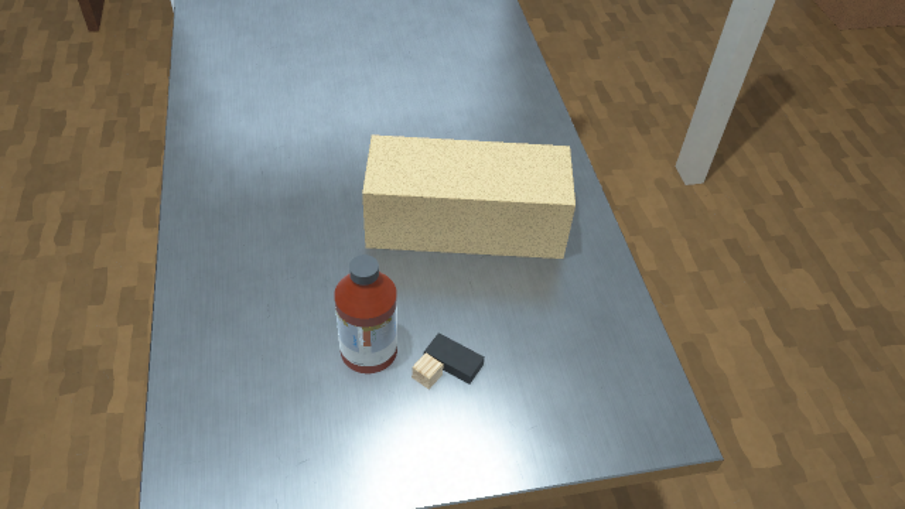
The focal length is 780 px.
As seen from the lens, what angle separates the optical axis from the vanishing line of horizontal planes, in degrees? 49 deg
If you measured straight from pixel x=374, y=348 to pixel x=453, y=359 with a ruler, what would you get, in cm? 9 cm
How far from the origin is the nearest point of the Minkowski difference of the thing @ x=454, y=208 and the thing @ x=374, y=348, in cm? 12 cm
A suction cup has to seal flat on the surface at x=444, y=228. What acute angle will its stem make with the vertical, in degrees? 90 deg
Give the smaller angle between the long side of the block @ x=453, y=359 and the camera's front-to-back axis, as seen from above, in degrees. 62 deg
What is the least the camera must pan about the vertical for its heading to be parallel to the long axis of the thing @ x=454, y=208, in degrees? 89 deg
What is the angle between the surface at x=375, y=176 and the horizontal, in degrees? 0 deg
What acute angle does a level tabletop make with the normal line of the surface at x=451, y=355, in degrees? 89 deg
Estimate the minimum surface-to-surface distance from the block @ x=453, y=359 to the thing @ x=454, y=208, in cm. 14 cm
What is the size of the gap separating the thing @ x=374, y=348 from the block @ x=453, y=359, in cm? 3 cm
